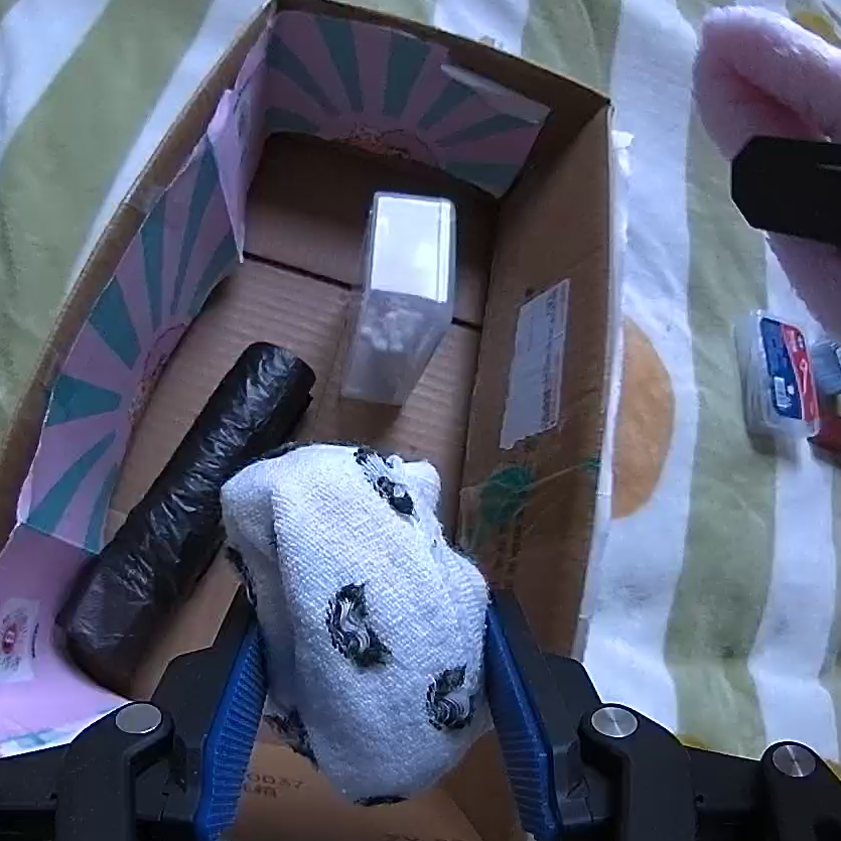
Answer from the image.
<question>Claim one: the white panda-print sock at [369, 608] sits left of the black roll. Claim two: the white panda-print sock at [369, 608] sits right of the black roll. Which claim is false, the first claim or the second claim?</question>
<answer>The first claim</answer>
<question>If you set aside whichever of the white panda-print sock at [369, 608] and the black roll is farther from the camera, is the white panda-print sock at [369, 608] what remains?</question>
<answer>Yes</answer>
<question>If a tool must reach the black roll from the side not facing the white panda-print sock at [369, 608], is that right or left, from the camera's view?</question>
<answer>Left</answer>
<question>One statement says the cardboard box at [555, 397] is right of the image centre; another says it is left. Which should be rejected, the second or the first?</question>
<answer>The second</answer>
